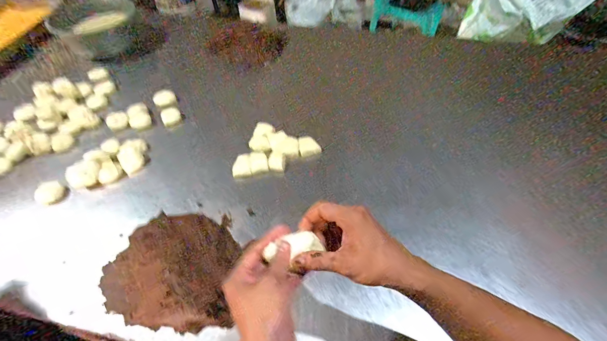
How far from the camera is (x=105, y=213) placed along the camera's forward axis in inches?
27.39

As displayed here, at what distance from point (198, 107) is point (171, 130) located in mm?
104

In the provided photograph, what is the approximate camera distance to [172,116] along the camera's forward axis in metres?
0.882

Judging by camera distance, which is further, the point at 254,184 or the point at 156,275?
the point at 254,184

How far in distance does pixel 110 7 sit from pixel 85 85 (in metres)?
0.343

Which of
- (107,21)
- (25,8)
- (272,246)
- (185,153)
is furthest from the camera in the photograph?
(25,8)

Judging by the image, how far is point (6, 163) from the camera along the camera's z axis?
0.782m

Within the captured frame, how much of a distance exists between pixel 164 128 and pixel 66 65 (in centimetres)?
57.2

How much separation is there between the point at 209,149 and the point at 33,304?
1.627 feet

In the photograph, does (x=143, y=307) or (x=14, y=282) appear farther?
(x=14, y=282)

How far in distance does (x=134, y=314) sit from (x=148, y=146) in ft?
1.478

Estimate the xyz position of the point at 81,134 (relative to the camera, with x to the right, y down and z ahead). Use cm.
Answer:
(-62.2, -10.1, 83.7)

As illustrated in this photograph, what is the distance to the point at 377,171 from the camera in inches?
26.57

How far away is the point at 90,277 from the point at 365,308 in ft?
1.816

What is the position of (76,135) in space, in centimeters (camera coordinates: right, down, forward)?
(-63.5, -9.9, 83.4)

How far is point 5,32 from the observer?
54.38 inches

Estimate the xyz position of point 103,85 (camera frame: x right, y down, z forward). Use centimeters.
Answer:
(-66.3, -28.2, 99.1)

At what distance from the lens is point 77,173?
2.404ft

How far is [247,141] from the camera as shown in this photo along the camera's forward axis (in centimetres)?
81.8

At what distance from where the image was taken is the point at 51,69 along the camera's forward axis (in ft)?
3.494

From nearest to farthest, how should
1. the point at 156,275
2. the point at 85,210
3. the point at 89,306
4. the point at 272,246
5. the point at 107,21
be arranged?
1. the point at 272,246
2. the point at 156,275
3. the point at 89,306
4. the point at 85,210
5. the point at 107,21

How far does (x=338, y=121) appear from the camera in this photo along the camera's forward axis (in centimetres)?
76.5

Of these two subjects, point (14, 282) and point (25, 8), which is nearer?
point (14, 282)
